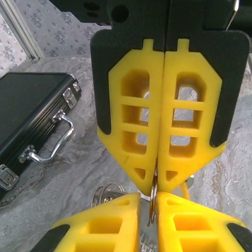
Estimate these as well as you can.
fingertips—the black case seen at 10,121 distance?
Approx. 14.2 inches
